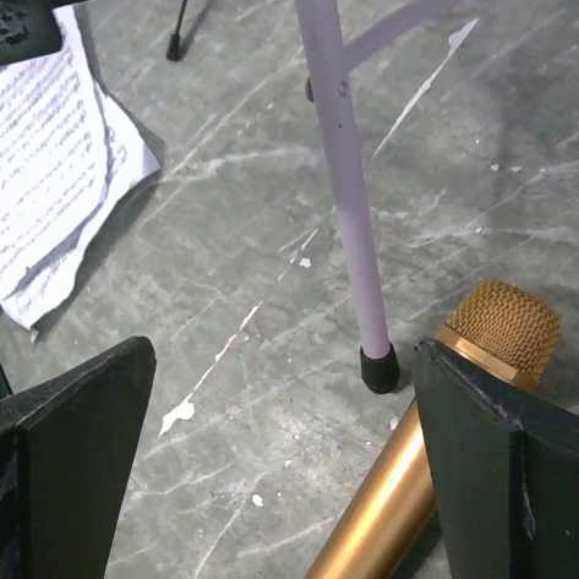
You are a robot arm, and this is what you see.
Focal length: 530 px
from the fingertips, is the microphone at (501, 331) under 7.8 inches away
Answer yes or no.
yes

